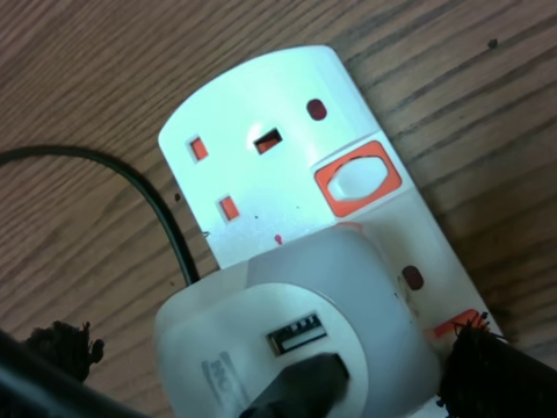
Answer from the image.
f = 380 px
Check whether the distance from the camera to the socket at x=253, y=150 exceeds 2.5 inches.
Yes
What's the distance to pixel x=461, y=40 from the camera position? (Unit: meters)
0.12 meters
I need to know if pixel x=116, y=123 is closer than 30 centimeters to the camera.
Yes
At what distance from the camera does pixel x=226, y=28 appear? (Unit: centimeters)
15 centimeters
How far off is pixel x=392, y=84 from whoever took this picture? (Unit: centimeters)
13 centimeters
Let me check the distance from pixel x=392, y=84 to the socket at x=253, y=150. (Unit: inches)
2 inches
